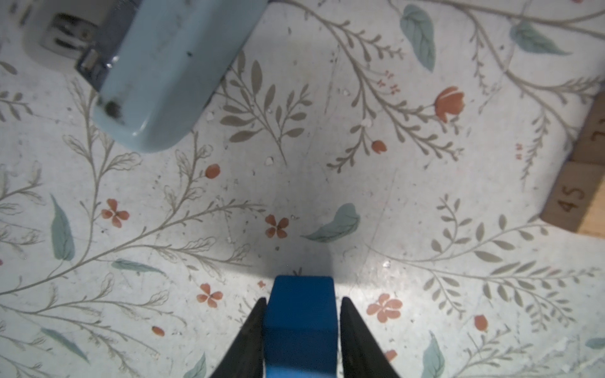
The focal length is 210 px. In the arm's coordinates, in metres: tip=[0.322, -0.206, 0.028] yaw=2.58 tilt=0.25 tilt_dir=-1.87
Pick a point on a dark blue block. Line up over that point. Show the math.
Dark blue block: at (299, 314)
Going straight down, the gripper lands at: (301, 312)
Offset right in the image ≈ 0.000 m
Offset up in the image ≈ 0.006 m
Image right, in the arm's axes = (cos(yaw), sin(yaw)) = (cos(2.58), sin(2.58)) = (-0.846, 0.533)
Image up, in the arm's axes = (-sin(yaw), cos(yaw)) = (-0.533, -0.846)
Move = offset right × image right + offset up × image up = 0.000 × (-0.846, 0.533) + 0.006 × (-0.533, -0.846) = (-0.003, -0.005) m
Goal = tip + move = (0.322, -0.206) + (-0.003, -0.005) = (0.319, -0.211) m
Length of the move = √((-0.003)² + (-0.005)²) = 0.006 m
Already lined up (within 0.02 m)? 0.006 < 0.02, so yes
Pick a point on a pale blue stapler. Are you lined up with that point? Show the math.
Pale blue stapler: at (157, 71)
Going straight down, the gripper lands at: (301, 312)
Offset right in the image ≈ -0.042 m
Offset up in the image ≈ 0.088 m
Image right, in the arm's axes = (cos(yaw), sin(yaw)) = (cos(2.58), sin(2.58)) = (-0.846, 0.533)
Image up, in the arm's axes = (-sin(yaw), cos(yaw)) = (-0.533, -0.846)
Move = offset right × image right + offset up × image up = -0.042 × (-0.846, 0.533) + 0.088 × (-0.533, -0.846) = (-0.011, -0.097) m
Goal = tip + move = (0.322, -0.206) + (-0.011, -0.097) = (0.311, -0.303) m
Length of the move = √((-0.011)² + (-0.097)²) = 0.098 m
Lined up (within 0.02 m)? 0.098 ≥ 0.02, so no
